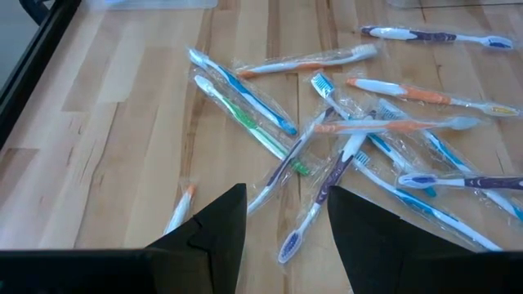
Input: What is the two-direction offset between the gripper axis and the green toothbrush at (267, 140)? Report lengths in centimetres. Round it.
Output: left 1 and down 4
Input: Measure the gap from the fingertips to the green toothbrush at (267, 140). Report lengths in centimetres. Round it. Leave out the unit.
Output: 19
